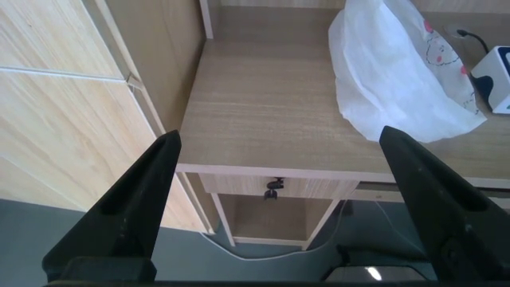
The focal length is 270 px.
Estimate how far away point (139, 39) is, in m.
0.36
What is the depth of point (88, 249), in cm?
7.0
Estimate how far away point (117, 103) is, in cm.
39.7
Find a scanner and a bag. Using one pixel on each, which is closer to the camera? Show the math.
Scanner: at (493, 76), depth: about 45.6 cm
Bag: at (398, 72), depth: about 37.8 cm
Comparison: 37.8 < 45.6
Closer to the camera: bag
